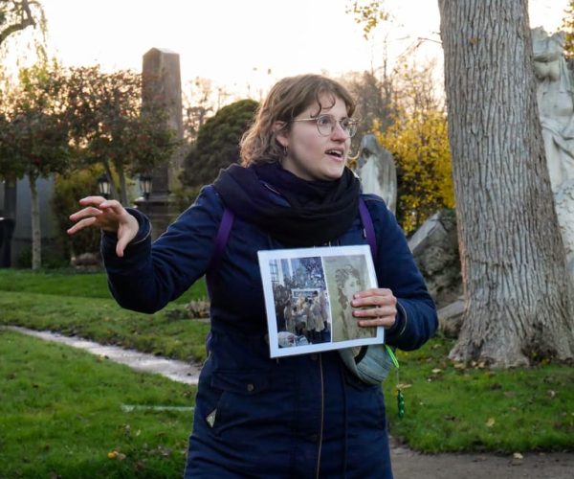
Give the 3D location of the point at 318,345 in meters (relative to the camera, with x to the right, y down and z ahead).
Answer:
(0.08, 0.28, 2.62)

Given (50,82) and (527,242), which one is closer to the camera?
(527,242)

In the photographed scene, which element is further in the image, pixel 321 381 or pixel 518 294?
pixel 518 294

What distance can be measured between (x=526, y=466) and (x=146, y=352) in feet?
20.5

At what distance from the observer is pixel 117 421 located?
6633 mm

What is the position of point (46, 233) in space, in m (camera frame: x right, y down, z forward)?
(-8.87, -0.23, 35.94)

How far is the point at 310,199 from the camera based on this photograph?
2881 mm

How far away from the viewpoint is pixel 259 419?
2.66 meters

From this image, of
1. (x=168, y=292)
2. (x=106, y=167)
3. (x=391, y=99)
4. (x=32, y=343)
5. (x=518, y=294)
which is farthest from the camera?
(x=391, y=99)

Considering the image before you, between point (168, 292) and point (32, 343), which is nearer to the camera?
point (168, 292)

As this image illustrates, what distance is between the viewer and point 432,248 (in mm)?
12281

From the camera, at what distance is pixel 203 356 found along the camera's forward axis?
34.4 ft

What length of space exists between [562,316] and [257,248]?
6588 mm

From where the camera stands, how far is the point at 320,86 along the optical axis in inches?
116

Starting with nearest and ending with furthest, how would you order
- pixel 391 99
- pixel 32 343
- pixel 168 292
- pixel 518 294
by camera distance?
pixel 168 292
pixel 518 294
pixel 32 343
pixel 391 99

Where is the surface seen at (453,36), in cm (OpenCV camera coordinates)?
(149, -180, 868)

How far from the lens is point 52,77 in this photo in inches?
1096

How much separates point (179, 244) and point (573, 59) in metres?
15.5

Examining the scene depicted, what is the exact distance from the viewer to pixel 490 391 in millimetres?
7672

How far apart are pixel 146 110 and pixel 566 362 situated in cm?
2134

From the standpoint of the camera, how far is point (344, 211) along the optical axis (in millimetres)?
2828

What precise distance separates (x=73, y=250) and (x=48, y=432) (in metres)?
25.7

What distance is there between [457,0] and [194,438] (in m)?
6.62
